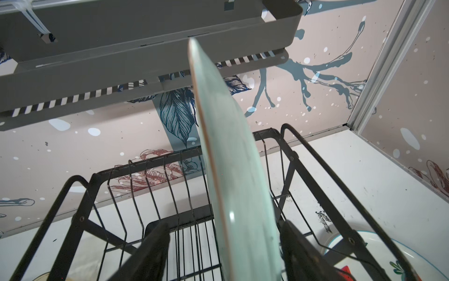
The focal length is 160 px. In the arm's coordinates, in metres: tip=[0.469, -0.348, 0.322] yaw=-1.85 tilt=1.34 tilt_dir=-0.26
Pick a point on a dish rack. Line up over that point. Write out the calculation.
Dish rack: at (190, 242)
Going straight down, the gripper lands at: (222, 228)
Error right in the picture ≈ -0.095 m
Error up in the picture ≈ 0.089 m (measured in the arm's xy plane; from this camera angle, the point appears below the landing spot)
Picture right, in the arm's axes = (cos(yaw), sin(yaw)) = (cos(-1.85), sin(-1.85)) = (-0.276, -0.961)
Picture up, in the arm's axes = (-sin(yaw), cos(yaw)) = (0.961, -0.276)
Move = error right × picture right + error up × picture up = -0.095 × (-0.276, -0.961) + 0.089 × (0.961, -0.276) = (0.112, 0.067) m
New position = tip + move = (0.469, -0.348) + (0.112, 0.067) = (0.581, -0.281) m
Length of the move = √(0.112² + 0.067²) = 0.131 m
Already lined up (within 0.02 m)? 0.131 ≥ 0.02, so no
